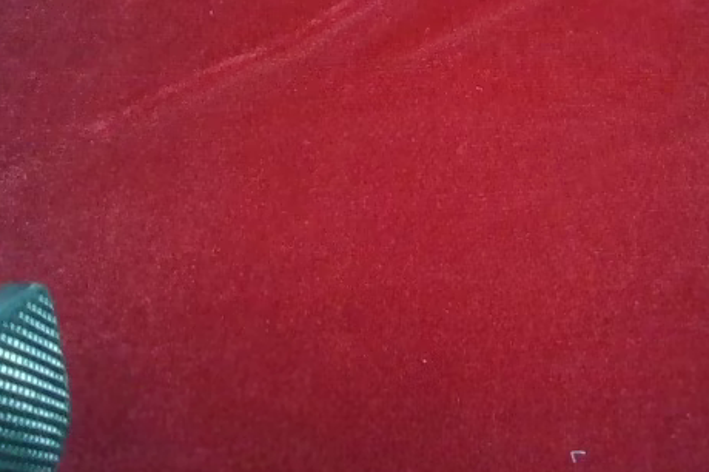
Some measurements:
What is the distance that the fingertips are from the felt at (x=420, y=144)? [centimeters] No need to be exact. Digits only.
30
